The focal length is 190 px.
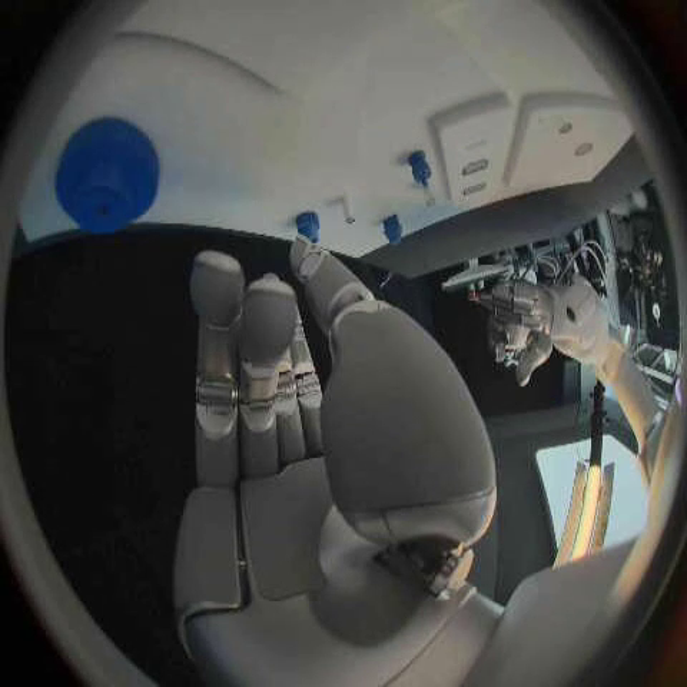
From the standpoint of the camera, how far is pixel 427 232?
263 millimetres

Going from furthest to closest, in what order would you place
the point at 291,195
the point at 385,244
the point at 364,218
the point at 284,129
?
the point at 385,244
the point at 364,218
the point at 291,195
the point at 284,129

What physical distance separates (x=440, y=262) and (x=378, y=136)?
1.531 feet

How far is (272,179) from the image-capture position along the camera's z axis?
110 mm

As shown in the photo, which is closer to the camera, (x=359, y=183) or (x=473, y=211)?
(x=359, y=183)

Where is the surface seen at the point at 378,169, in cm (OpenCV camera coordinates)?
(3.1, -10.6, 12.3)

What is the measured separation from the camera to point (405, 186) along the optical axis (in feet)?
0.488

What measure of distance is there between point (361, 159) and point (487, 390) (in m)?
2.900

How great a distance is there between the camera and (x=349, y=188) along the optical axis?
0.141 metres

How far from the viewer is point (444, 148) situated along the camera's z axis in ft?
0.310

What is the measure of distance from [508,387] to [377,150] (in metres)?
2.881

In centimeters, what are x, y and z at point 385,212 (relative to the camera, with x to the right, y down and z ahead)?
(5.2, -11.5, 19.1)

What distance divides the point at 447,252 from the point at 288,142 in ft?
1.387

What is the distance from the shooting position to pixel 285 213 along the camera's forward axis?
15.3 cm

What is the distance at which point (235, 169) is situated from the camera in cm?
9.0

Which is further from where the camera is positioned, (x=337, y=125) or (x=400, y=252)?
(x=400, y=252)

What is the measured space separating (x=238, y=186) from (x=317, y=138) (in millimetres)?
59

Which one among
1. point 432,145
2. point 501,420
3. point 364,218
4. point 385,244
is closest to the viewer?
point 432,145

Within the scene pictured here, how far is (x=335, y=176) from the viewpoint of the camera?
0.407ft

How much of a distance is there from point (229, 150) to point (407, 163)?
0.123 m

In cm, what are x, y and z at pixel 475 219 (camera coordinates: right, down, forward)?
(20.8, -15.0, 22.7)

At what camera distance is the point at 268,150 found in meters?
0.087

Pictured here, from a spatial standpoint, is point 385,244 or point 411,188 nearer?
point 411,188
